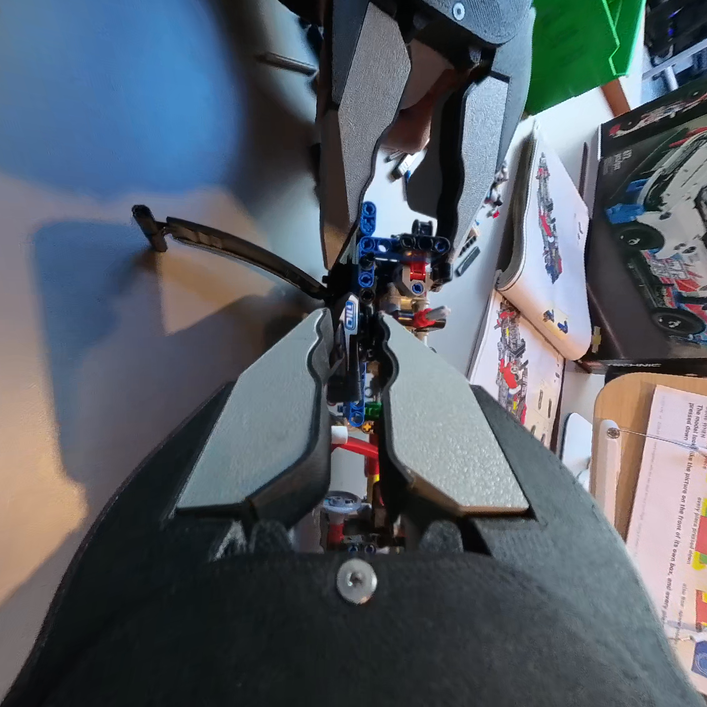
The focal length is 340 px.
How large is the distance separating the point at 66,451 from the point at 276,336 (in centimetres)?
11.8

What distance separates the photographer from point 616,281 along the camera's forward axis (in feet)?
1.65

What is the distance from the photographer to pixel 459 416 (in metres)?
0.08

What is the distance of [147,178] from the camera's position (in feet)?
0.58

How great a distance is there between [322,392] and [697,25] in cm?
388.0

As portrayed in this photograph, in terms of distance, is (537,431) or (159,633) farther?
(537,431)

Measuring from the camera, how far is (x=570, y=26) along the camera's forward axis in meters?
0.34

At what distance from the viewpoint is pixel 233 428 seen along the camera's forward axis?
0.08m

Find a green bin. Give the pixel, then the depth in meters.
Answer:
(573,28), 0.342 meters

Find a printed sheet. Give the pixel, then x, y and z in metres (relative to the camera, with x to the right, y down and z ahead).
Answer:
(698, 513), at (0.353, 0.163, 0.344)

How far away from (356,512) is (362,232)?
132 mm

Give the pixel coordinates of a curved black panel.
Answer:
[231,240]

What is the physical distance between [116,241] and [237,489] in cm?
16.3

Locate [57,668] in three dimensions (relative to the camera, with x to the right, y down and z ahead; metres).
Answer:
(-0.039, 0.042, 0.045)

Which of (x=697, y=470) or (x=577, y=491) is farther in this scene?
(x=697, y=470)

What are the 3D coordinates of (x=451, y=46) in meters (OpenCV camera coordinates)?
(0.045, -0.140, 0.152)

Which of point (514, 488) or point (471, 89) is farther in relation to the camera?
point (471, 89)

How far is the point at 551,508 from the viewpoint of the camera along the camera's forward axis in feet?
0.21

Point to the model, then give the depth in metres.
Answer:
[391,270], 0.155 metres

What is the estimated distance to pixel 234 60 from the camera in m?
0.21

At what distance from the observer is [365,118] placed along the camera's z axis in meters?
0.14
